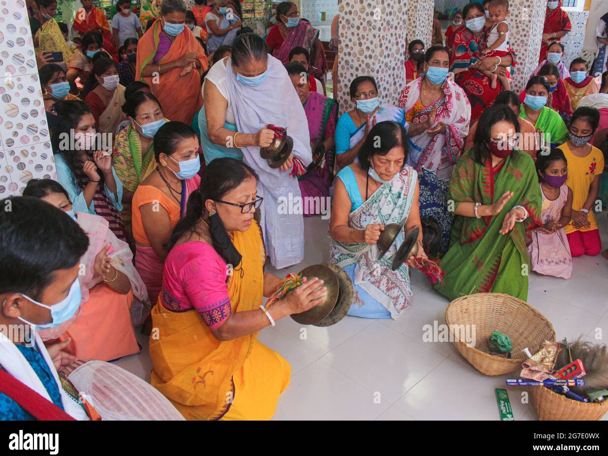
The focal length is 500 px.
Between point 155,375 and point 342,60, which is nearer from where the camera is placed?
point 155,375

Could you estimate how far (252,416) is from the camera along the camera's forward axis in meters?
2.41

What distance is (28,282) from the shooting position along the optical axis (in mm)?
1319

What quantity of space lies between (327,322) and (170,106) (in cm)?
328

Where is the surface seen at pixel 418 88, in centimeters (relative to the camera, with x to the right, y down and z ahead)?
(98, -119, 433)

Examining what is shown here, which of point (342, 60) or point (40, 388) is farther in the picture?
point (342, 60)

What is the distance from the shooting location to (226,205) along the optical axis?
2.25 meters

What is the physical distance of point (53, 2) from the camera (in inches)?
242

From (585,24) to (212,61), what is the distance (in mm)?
8296

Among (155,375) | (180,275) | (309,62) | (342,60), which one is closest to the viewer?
(180,275)

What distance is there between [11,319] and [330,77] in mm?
11028

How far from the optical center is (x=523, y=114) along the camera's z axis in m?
4.50

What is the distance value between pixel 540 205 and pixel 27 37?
324cm

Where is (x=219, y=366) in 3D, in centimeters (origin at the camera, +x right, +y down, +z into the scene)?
(-40, 66, 240)

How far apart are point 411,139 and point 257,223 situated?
205 cm

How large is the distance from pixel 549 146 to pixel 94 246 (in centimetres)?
382

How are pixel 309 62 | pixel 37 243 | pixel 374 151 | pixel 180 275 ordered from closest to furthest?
1. pixel 37 243
2. pixel 180 275
3. pixel 374 151
4. pixel 309 62

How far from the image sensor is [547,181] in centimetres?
387

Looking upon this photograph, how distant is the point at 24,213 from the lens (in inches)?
50.6

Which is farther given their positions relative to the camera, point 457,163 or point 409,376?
point 457,163

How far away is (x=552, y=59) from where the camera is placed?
6.31m

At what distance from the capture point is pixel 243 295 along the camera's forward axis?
8.06 ft

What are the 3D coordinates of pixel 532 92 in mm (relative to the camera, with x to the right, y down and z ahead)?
(1984, -1176, 4374)
